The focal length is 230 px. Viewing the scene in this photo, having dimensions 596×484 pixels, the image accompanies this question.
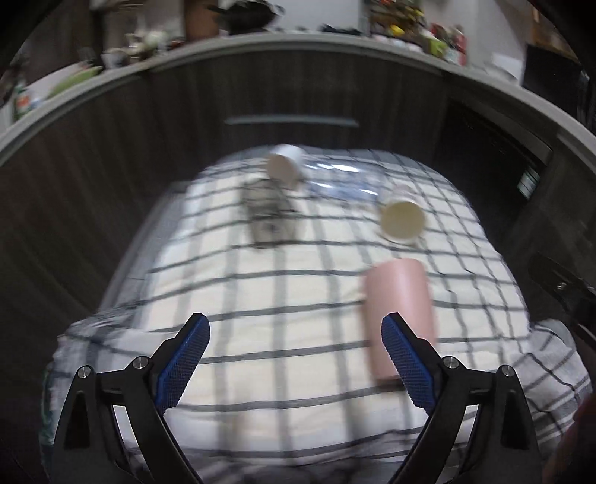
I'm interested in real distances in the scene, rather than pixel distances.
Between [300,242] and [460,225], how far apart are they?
1.029 ft

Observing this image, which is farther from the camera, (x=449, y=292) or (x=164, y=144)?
(x=164, y=144)

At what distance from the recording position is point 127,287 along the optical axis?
31.53 inches

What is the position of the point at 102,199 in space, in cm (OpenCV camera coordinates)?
(-72.9, -20.0, 62.2)

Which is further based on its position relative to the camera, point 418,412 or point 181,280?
point 181,280

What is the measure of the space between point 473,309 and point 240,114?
3.475 feet

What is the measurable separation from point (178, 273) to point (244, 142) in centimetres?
90.0

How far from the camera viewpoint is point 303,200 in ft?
1.252

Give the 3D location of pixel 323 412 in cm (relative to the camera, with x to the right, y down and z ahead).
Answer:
(2.6, 14.8, 17.4)

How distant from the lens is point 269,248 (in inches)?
12.14

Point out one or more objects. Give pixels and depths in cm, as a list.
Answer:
- checked cloth (260, 298): 25.8 cm
- pink cup (402, 288): 19.1 cm

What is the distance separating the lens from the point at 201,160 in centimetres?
105.3

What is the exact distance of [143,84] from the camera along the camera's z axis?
66.3 cm

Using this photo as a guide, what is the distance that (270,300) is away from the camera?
257 mm

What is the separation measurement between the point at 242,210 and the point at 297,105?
747 millimetres

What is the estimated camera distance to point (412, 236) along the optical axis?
0.305 metres

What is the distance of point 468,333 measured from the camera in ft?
0.715

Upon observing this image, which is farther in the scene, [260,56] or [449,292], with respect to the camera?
[260,56]
